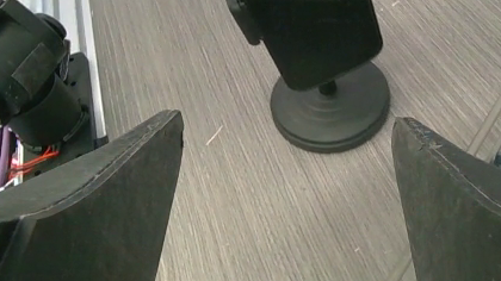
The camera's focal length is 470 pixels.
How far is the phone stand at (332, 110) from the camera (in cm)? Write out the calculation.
Real size ≈ 10.6 cm
Opposite edges: (273, 121), (390, 100)
Apparent size = √((390 − 273)² + (121 − 100)²) = 119 px
Depth = focal length × real size / apparent size = 470 × 10.6 / 119 = 41.9 cm
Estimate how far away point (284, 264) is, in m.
0.354
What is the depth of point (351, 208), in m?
0.374
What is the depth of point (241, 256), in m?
0.364
